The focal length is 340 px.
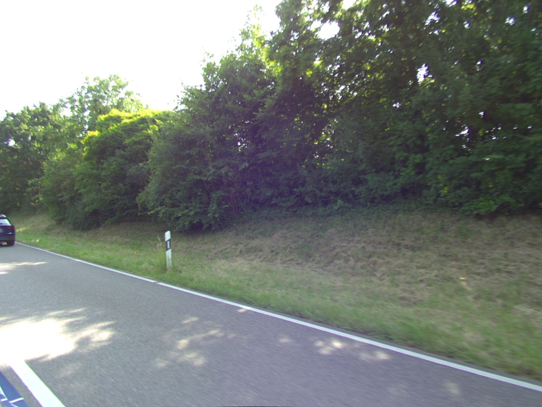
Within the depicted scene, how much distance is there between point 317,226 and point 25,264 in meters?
9.17

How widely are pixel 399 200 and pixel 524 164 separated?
3118mm

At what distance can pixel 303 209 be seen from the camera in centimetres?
1247

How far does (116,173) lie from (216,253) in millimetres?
9768

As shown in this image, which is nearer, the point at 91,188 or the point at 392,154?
the point at 392,154

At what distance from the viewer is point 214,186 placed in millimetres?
14195

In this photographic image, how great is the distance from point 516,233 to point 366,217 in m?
3.73

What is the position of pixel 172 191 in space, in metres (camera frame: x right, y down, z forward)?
(-4.03, -0.47, 13.60)

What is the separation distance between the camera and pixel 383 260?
8382 mm

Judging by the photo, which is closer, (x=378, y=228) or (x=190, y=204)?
(x=378, y=228)

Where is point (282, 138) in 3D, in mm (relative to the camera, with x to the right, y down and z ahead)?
(402, -2344, 12673)

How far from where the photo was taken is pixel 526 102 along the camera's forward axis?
7.23 metres

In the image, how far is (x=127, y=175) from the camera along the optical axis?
16733 mm

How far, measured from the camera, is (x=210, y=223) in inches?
526

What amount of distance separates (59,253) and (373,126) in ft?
39.9

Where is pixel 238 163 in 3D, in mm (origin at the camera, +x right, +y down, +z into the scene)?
(-1275, -1514, 13234)

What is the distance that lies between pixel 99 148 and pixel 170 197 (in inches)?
238

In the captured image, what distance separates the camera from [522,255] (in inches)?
272

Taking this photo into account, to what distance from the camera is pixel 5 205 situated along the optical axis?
1733 inches

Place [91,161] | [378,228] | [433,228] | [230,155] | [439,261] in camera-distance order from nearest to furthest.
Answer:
[439,261] → [433,228] → [378,228] → [230,155] → [91,161]

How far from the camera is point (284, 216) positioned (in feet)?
41.5

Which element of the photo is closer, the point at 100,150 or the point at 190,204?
the point at 190,204

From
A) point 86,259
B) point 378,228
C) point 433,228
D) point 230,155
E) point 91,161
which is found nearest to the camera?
point 433,228
